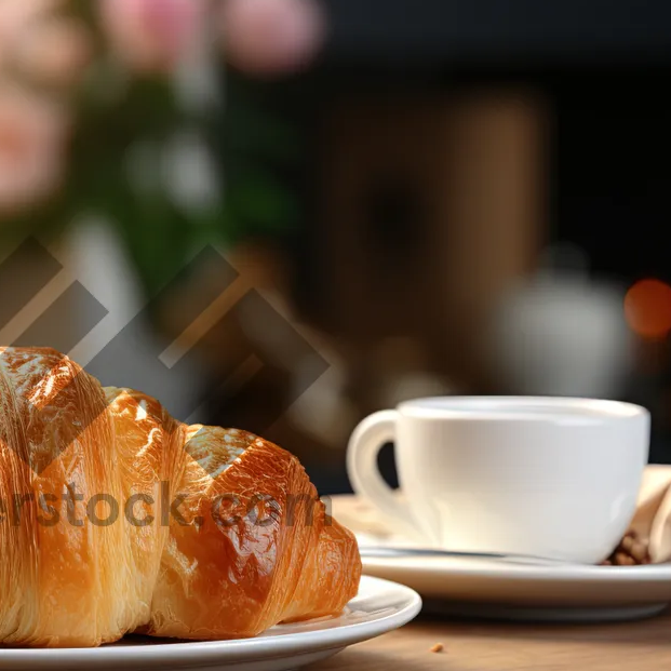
quick check: the golden croissant at (8, 524) or the white coffee cup closer to cam?
golden croissant
The golden croissant at (8, 524) and the white coffee cup at (507, 471): distance, in cm? Number only.
19.8
Could you check which is nearer to the camera, the point at (142, 40) or the point at (82, 593)?
point at (82, 593)
From this vantage point, how far off is the point at (193, 486), in cm? Number only.
61.2
Would the point at (316, 612) be more than 100 centimetres from the camera in this shot?
No.
